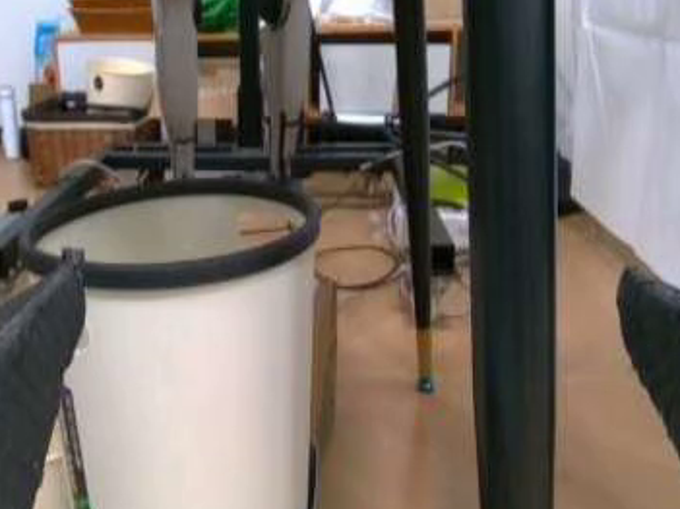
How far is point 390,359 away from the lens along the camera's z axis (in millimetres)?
1261

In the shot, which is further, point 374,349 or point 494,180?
point 374,349

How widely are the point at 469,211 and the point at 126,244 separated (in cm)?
32.5

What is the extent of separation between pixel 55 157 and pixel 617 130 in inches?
69.38

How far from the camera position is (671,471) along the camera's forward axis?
38.87 inches

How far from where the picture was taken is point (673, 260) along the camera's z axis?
139.2 cm

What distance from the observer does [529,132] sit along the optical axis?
333mm

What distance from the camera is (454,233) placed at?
158.2 cm

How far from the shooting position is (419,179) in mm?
1048

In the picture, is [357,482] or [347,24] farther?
[347,24]

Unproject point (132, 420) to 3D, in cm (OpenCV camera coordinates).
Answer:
(-13.5, 8.1, 39.6)

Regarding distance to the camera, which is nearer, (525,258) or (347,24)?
(525,258)

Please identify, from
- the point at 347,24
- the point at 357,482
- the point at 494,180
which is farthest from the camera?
the point at 347,24

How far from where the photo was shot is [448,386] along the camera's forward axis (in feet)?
3.882

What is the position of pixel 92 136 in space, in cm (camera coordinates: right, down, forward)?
(-85.3, -30.6, 208.8)

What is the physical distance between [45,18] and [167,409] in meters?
2.625

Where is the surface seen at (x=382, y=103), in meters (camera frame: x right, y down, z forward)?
(0.163, -0.448, 2.505)

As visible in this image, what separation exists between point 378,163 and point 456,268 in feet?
2.058

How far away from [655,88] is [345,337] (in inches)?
32.32

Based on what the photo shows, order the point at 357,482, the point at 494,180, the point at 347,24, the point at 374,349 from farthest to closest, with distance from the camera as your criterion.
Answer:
the point at 347,24
the point at 374,349
the point at 357,482
the point at 494,180

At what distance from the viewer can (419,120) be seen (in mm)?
1023

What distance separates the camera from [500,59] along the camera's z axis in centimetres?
32.9

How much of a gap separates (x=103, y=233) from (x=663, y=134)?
1.306 m
